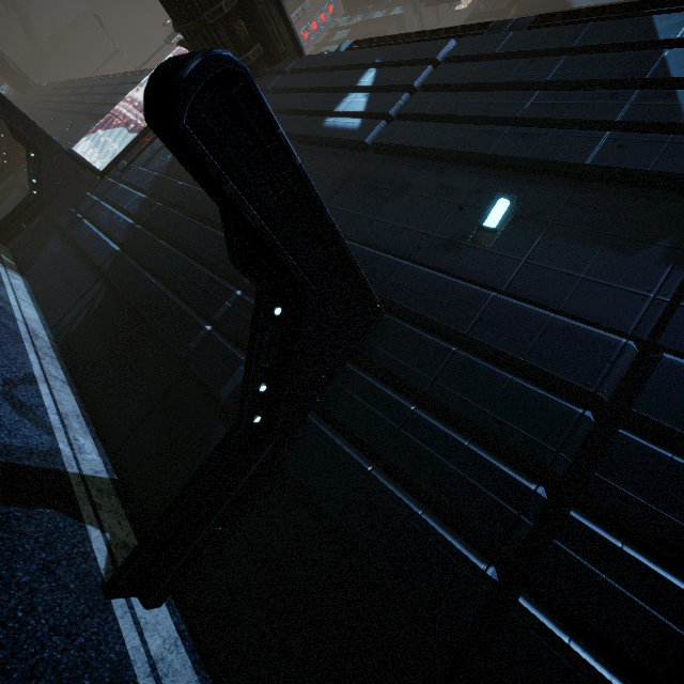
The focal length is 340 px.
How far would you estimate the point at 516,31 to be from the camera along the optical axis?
7199mm

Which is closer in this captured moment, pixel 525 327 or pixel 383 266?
pixel 525 327

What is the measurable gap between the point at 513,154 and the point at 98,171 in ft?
48.2

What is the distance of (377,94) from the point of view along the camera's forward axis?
830 cm

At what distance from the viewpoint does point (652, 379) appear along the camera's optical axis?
11.4 ft

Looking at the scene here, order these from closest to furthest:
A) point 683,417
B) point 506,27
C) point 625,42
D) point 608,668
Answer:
point 608,668, point 683,417, point 625,42, point 506,27

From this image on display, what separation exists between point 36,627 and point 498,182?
8168 millimetres

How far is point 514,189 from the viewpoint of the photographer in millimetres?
5555

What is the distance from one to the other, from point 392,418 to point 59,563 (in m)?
4.29

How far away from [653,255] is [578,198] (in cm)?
136

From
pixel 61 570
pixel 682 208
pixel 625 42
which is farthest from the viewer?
pixel 625 42

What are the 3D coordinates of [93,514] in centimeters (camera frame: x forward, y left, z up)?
(501, 364, -253)

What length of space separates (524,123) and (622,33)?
227cm

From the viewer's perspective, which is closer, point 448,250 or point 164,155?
point 448,250

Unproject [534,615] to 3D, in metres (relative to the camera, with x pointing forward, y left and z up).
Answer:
(3.01, -1.70, -2.41)

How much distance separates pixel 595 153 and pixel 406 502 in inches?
219

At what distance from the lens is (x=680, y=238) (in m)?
4.18

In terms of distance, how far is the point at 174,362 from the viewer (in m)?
6.99

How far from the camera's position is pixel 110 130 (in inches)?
716

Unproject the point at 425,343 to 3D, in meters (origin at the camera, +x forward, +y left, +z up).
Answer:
(4.67, -1.15, -0.02)

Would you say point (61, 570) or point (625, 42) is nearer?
point (61, 570)

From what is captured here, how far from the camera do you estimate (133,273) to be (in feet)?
29.9

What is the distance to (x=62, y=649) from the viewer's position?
3.28 m
